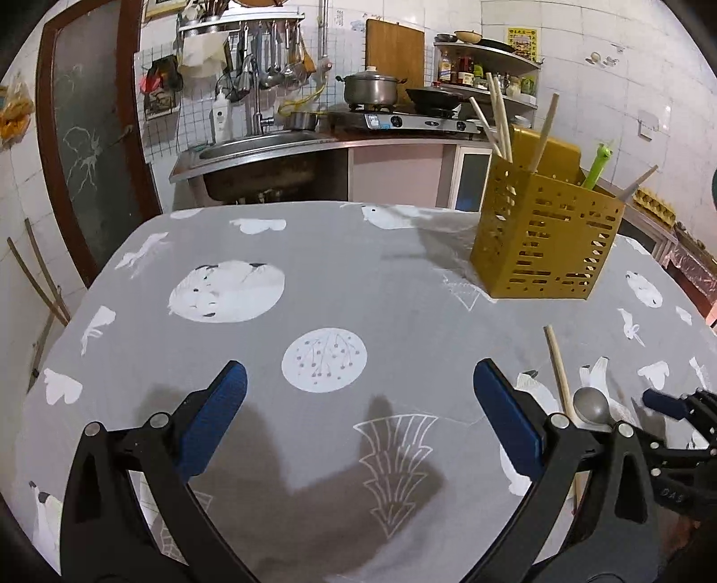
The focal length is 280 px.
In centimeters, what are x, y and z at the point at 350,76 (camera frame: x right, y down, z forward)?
(-3.5, -91.5, 96.1)

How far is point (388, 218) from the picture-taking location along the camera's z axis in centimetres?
35.9

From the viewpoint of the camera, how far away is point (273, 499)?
4.45 inches

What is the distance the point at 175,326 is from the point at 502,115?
0.360 meters

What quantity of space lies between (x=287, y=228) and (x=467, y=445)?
1.009ft

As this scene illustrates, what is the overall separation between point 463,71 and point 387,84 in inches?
32.94

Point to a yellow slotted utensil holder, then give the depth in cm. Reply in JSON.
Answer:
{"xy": [546, 233], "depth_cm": 21.1}

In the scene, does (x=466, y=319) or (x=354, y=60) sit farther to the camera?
(x=354, y=60)

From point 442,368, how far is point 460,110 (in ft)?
6.286

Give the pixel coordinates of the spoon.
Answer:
(591, 406)

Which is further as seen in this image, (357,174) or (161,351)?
(357,174)

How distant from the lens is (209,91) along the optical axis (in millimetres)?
919

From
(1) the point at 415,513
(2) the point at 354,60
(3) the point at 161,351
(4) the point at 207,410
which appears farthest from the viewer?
(2) the point at 354,60

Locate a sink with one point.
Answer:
[269, 143]

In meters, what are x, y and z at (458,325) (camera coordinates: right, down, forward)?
(0.085, 0.034, 0.222)

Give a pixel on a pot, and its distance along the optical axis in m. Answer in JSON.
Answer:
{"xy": [372, 89], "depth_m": 0.976}

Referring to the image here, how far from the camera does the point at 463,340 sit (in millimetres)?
210

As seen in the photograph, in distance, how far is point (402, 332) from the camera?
21.5 cm

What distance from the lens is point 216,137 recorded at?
1.031 metres

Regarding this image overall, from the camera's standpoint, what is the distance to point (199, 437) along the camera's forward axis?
65mm

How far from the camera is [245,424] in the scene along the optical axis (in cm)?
14.8

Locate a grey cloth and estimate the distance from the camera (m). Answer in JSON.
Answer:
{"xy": [313, 269], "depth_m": 0.276}
